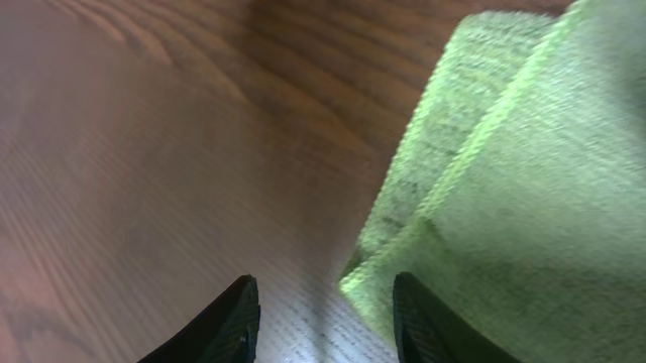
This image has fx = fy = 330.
<question>What's the distance from my viewpoint to the surface at (225, 40) (centimeters)? A rough figure will do. Tell me briefly.</question>
<answer>Seen from the camera, the surface at (225, 40) lies at a depth of 21cm.</answer>
<question>What's the distance from my viewpoint to the surface at (536, 112) (centimeters)? A rough figure will do. Tell me briefly.</question>
<answer>Seen from the camera, the surface at (536, 112) lies at a depth of 13cm.</answer>
<question>What's the distance from my viewpoint to the surface at (568, 208) (centimeters)? A rough figure will do. Tell me briefly.</question>
<answer>Seen from the camera, the surface at (568, 208) lies at a depth of 12cm.</answer>
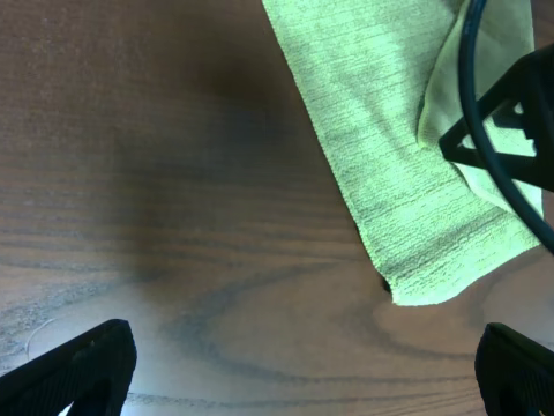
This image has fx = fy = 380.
<question>What's the distance from my viewpoint to the surface at (85, 141) (centimeters)? A rough figure will do. Tell me briefly.</question>
<answer>Seen from the camera, the surface at (85, 141) lies at a depth of 21cm.</answer>
<question>What's the distance from my viewpoint to the surface at (5, 339) (centimeters)? A rough figure will do. Tell me briefly.</question>
<answer>Seen from the camera, the surface at (5, 339) lies at a depth of 19cm.</answer>
<question>What's the distance from my viewpoint to the surface at (51, 301) (centimeters)? A rough figure will do. Tell me briefly.</question>
<answer>Seen from the camera, the surface at (51, 301) lies at a depth of 19cm.</answer>
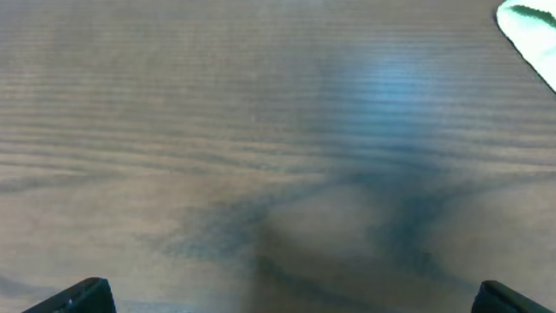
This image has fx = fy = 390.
<question>What's the distance from my viewpoint to the surface at (25, 76) (centimeters)? A rough figure will do. Tell me briefly.</question>
<answer>Seen from the camera, the surface at (25, 76) lies at a depth of 26cm.</answer>
<question>What's the distance from my viewpoint to the surface at (131, 10) (centimeters)? A rough figure will do. Tell me briefly.</question>
<answer>Seen from the camera, the surface at (131, 10) lies at a depth of 28cm.</answer>
<question>What's the distance from my viewpoint to the surface at (528, 254) (centimeters)? A rough figure will do. Tell me briefly.</question>
<answer>Seen from the camera, the surface at (528, 254) lies at a depth of 18cm.</answer>
